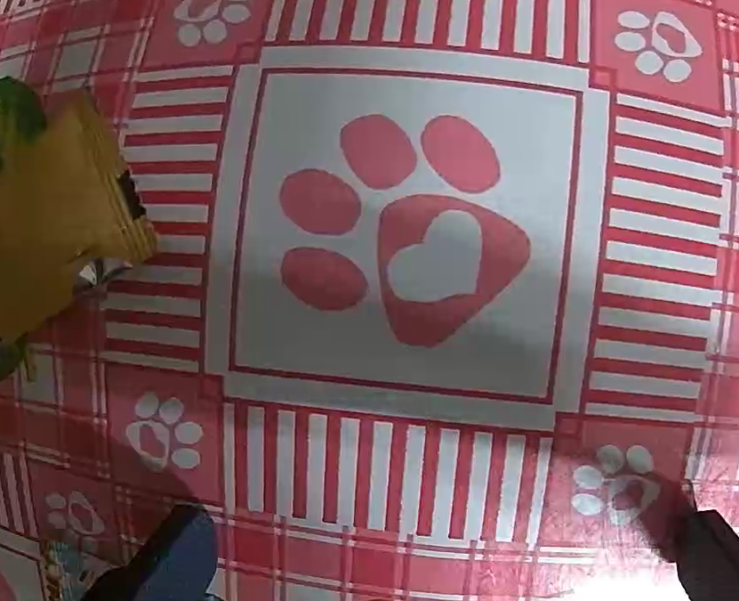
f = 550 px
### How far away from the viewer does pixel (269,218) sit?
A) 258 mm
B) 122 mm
B

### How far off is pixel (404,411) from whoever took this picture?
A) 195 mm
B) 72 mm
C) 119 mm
C

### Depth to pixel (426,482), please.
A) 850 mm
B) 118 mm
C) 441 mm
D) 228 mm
B

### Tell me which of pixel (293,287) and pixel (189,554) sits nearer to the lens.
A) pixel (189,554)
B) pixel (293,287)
A

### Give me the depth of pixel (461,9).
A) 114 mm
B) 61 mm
A

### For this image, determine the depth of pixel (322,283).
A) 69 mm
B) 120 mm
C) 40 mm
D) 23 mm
B

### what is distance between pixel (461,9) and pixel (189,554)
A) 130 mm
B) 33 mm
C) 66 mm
A

